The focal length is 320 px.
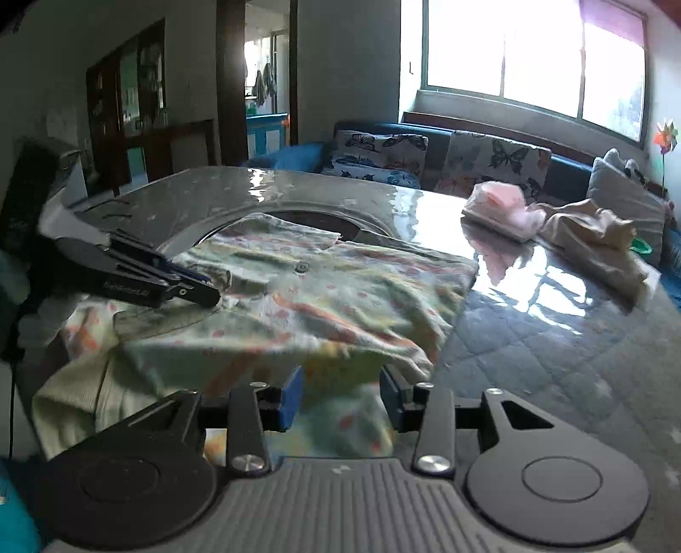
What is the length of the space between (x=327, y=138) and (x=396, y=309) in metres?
2.17

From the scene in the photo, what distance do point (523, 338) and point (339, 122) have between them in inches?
82.05

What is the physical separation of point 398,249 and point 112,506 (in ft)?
1.20

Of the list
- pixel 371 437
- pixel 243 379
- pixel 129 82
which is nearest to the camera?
pixel 371 437

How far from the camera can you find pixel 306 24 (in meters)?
1.66

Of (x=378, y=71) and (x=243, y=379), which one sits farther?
(x=378, y=71)

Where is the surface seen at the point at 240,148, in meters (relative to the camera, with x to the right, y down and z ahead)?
(-0.963, -1.404, 2.699)

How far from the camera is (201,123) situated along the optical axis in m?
2.43

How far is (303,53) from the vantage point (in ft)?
5.93

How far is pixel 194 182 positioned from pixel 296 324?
0.62 metres

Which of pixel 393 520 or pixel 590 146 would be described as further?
pixel 590 146

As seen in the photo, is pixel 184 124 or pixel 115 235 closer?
pixel 115 235

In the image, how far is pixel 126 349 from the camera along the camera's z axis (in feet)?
0.64

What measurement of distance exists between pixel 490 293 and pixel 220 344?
25.9 centimetres

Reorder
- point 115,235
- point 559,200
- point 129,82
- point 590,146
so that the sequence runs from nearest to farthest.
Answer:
point 115,235 → point 559,200 → point 590,146 → point 129,82

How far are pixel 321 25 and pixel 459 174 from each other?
1.47 m

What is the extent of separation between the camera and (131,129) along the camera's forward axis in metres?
3.00

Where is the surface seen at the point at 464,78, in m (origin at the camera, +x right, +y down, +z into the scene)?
(1.044, -1.822, 2.058)

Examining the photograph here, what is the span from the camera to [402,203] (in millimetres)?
528

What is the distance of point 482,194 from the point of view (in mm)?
455

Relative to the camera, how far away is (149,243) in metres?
0.40

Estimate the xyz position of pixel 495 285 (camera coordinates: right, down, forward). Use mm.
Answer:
(168, -11, 314)

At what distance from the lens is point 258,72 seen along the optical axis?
3.34 metres
